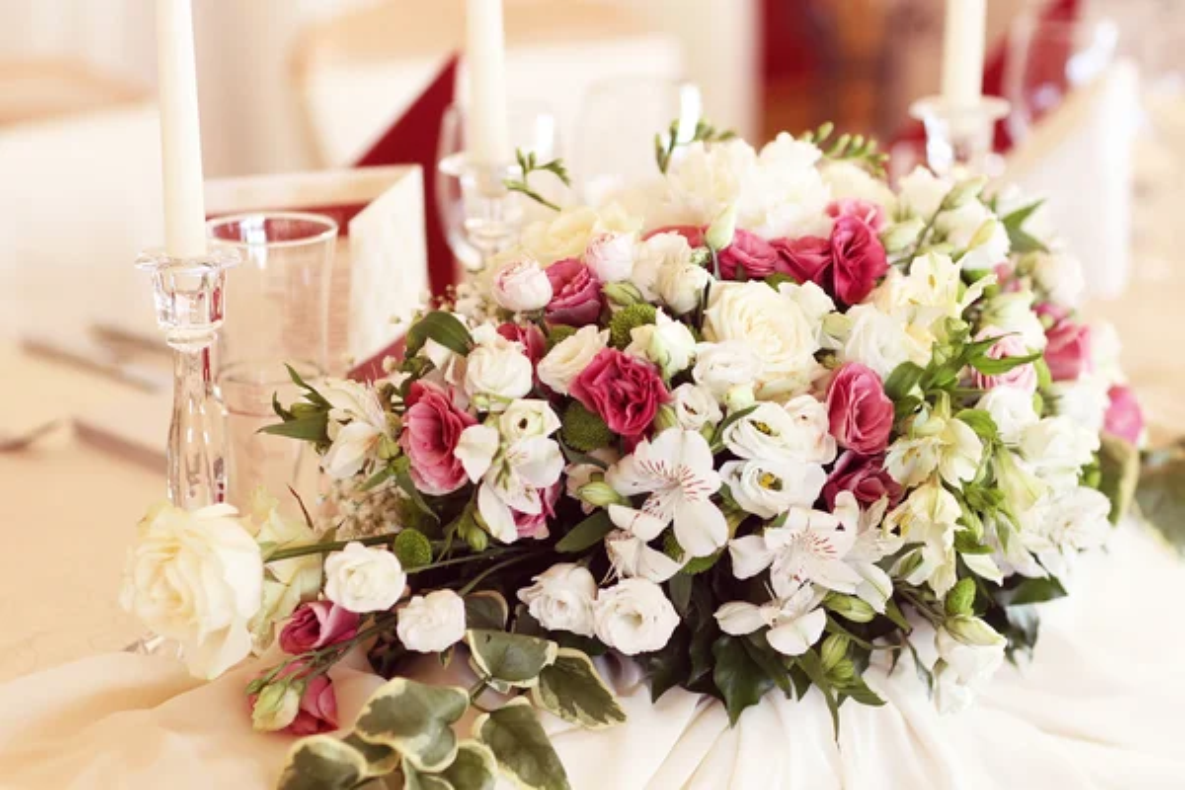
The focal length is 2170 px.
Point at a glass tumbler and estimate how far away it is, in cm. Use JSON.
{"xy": [271, 346], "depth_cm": 115.7}
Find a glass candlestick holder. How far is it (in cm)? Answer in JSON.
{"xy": [192, 370], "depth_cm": 101.0}
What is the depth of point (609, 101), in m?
1.47
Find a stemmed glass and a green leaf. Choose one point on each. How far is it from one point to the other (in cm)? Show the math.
Stemmed glass: at (484, 188), depth ≈ 122.8 cm
Green leaf: at (413, 721), depth ≈ 87.3 cm
Difference across the image ≈ 24.9 cm
Depth difference = 122.8 - 87.3 = 35.5 cm
Straight-line distance = √(difference across the image² + depth difference²) = √(24.9² + 35.5²) = 43.4 cm
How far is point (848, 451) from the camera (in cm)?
95.2
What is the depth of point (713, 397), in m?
0.92
